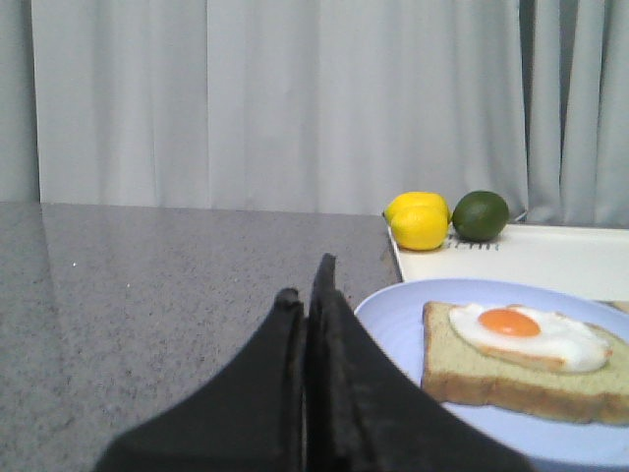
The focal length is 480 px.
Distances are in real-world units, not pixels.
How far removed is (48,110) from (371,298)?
0.66 meters

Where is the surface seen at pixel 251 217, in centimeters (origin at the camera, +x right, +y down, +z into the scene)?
(-10.3, 0.6, 77.1)

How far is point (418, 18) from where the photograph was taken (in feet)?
2.40

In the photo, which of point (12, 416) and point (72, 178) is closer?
point (12, 416)

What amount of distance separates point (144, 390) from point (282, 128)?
0.53 meters

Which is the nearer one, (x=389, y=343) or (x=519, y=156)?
(x=389, y=343)

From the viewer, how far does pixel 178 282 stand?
0.49 m

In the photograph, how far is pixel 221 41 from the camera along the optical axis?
745 mm

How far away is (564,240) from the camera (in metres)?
0.67

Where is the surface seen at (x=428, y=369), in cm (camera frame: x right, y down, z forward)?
(7.0, 9.7, 30.3)

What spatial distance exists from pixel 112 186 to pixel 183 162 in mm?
133

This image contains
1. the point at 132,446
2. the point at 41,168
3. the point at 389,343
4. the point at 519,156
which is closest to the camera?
the point at 132,446

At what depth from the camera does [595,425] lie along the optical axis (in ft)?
0.94

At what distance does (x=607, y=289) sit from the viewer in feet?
1.64

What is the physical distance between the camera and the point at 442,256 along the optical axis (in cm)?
59.5

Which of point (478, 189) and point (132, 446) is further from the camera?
point (478, 189)

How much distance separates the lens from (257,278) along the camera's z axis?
51.3cm

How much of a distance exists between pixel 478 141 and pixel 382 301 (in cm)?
46.8

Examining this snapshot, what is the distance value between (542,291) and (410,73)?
0.44 m

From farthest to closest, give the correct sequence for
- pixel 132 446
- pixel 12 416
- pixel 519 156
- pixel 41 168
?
pixel 41 168, pixel 519 156, pixel 12 416, pixel 132 446

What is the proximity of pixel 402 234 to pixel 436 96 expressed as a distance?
10.86 inches

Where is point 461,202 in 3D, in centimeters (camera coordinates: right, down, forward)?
(19.8, -1.6, 65.4)

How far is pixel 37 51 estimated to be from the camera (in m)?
0.76
